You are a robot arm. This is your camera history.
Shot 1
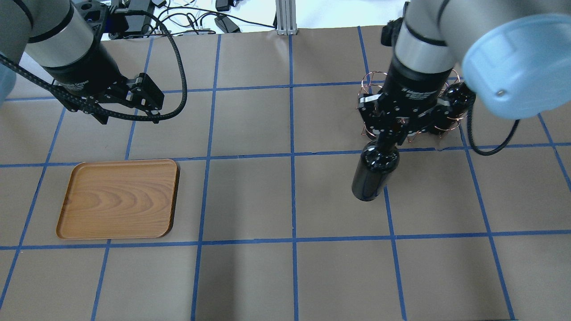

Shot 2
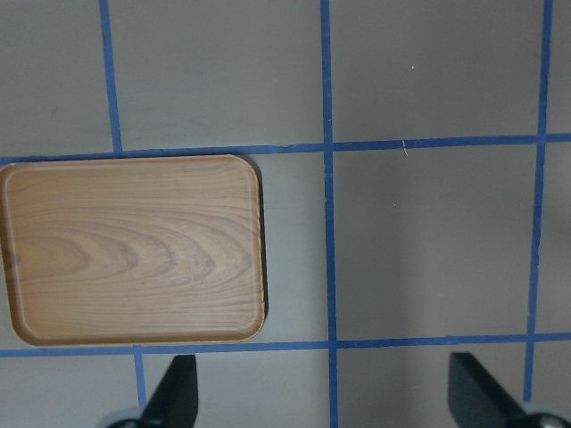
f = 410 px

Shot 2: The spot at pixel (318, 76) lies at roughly 464 millimetres from the camera.
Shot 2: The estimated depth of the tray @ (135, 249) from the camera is 495 millimetres.
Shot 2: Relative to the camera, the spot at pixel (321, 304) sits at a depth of 503 millimetres.
